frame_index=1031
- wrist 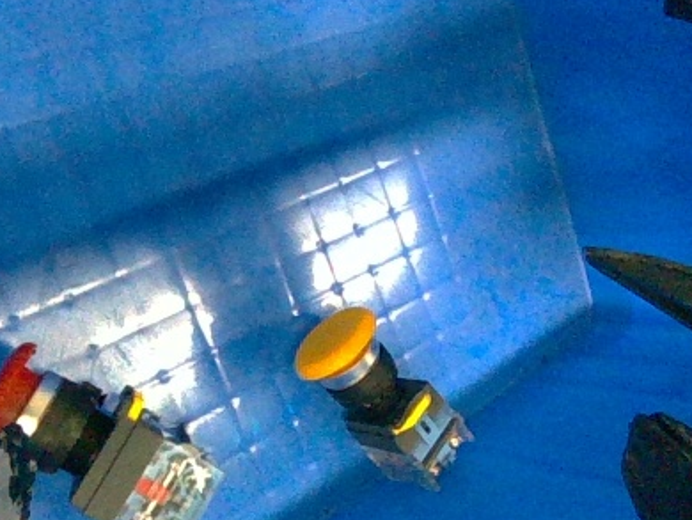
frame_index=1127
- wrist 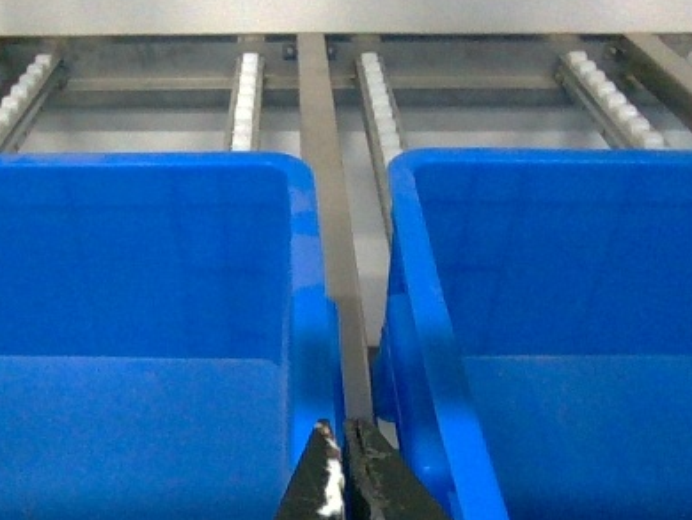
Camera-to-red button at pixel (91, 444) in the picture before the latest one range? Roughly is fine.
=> It's about 211 mm away.
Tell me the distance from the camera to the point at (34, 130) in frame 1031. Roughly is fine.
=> Looks like 239 mm.
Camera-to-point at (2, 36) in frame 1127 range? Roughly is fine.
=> Approximately 977 mm.
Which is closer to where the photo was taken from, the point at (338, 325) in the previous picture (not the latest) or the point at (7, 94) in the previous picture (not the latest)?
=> Should be the point at (7, 94) in the previous picture (not the latest).
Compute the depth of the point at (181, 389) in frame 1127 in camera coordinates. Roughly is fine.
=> The camera is 459 mm from the point at (181, 389) in frame 1127.
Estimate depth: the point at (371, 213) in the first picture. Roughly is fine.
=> The depth is 324 mm.
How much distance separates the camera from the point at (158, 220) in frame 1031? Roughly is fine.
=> About 265 mm.
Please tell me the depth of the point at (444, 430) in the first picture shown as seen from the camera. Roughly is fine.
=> 296 mm or so.
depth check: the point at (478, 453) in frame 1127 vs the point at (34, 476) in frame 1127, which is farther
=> That's the point at (34, 476) in frame 1127.
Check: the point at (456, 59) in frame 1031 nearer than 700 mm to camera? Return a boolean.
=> true
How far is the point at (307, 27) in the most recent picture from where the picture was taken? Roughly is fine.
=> Roughly 1021 mm.
